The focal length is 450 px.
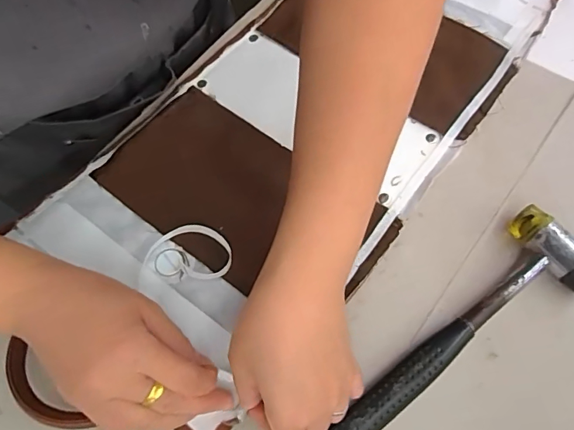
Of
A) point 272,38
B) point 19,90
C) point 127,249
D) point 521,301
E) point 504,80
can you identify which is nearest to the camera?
point 19,90

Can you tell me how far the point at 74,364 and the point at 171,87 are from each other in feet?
0.831

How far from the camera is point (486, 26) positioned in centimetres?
42.5

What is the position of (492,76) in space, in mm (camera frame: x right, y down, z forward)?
(191, -128, 405)

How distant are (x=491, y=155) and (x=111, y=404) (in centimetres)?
33.2

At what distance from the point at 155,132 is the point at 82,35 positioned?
167 millimetres

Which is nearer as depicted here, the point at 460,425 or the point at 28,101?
the point at 28,101

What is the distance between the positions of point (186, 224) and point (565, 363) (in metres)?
0.287

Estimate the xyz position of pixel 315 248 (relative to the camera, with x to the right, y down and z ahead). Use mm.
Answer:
(14, 16, 221)

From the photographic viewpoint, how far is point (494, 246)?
0.334 metres

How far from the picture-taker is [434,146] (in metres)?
0.372

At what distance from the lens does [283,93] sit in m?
0.433

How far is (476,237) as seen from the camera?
340 millimetres

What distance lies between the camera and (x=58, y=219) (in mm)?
354

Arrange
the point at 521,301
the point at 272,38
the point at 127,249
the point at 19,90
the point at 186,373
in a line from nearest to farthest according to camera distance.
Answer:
the point at 19,90 < the point at 186,373 < the point at 521,301 < the point at 127,249 < the point at 272,38

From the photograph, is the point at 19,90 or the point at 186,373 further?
the point at 186,373

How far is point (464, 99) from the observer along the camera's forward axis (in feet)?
1.292

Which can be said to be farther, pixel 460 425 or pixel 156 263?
pixel 156 263

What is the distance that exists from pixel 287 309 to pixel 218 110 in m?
0.236

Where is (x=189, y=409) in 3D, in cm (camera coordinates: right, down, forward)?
(-5.9, 11.8, 27.5)

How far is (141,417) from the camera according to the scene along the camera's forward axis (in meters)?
0.264

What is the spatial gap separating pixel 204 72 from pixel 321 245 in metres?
0.264

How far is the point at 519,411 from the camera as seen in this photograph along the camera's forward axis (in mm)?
282
